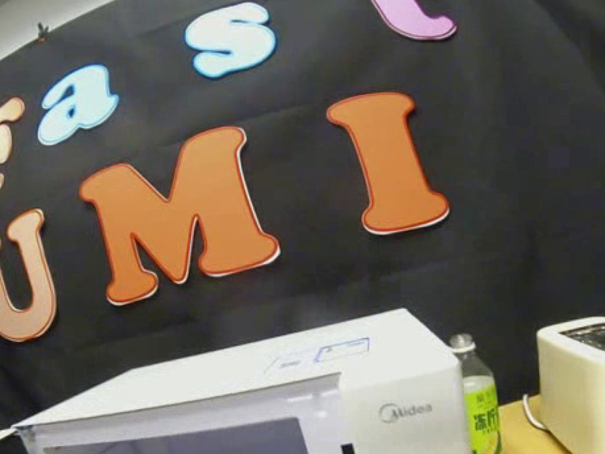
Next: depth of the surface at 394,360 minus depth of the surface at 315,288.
-450 mm
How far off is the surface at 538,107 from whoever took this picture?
728 mm
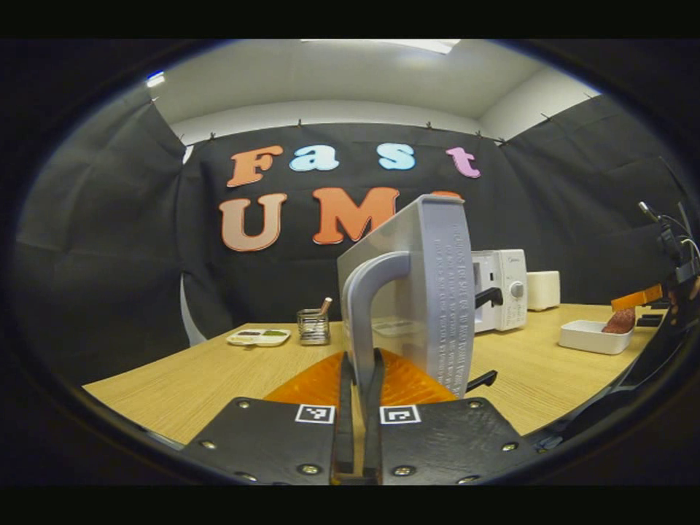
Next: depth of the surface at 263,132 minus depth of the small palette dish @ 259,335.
428 mm
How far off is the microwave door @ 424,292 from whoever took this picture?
118 mm
